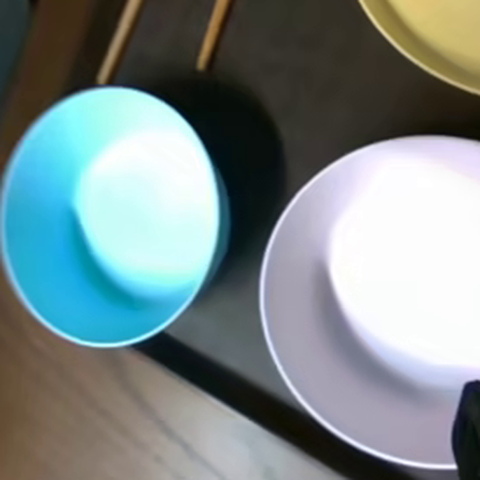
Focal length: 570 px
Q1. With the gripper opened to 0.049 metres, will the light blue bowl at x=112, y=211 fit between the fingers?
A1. no

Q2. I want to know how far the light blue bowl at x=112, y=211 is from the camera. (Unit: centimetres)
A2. 30.8 centimetres

